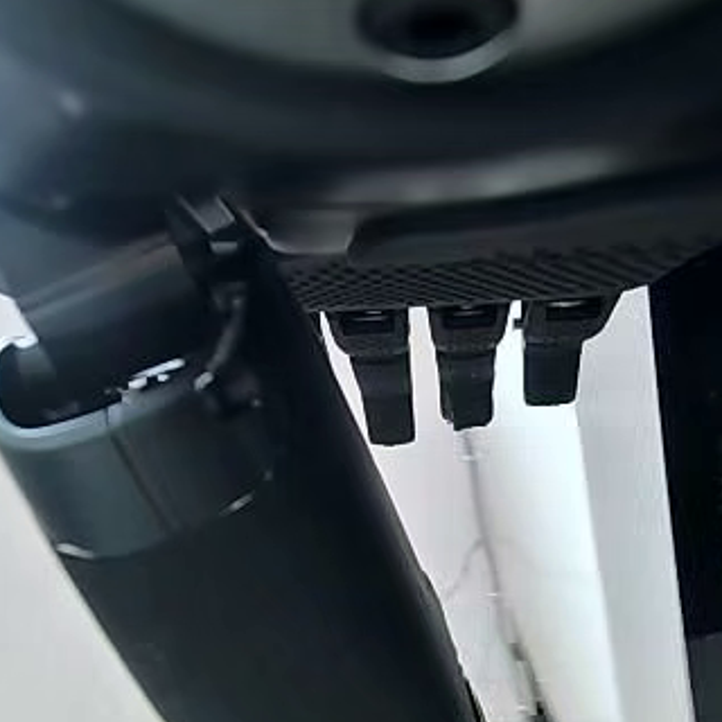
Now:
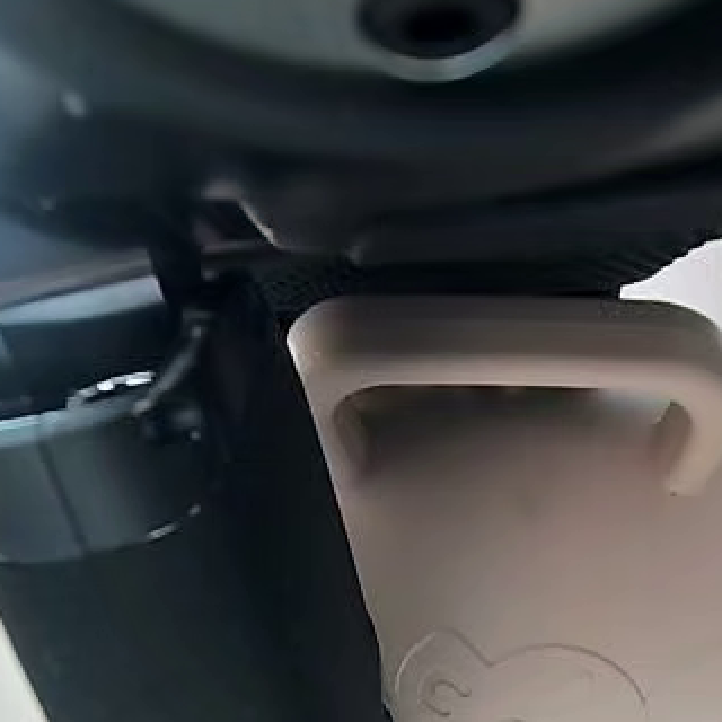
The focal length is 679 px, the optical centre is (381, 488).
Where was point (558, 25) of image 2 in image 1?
on the gripper
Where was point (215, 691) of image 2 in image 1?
on the gripper
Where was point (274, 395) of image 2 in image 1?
on the gripper
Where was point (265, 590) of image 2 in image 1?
on the gripper
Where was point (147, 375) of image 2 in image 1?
moved
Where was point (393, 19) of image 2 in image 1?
on the gripper
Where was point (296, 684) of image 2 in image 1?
on the gripper
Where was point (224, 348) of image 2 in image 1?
on the gripper
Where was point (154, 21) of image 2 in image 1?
on the gripper
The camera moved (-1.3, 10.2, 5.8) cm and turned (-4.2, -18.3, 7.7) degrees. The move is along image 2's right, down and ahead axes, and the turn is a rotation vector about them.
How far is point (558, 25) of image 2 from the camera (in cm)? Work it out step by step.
Match in image 1: it moves with the camera, so can't triangulate
Depth by eye ≈ 4.0 cm
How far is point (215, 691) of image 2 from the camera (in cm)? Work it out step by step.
Match in image 1: it moves with the camera, so can't triangulate
Depth by eye ≈ 6.5 cm
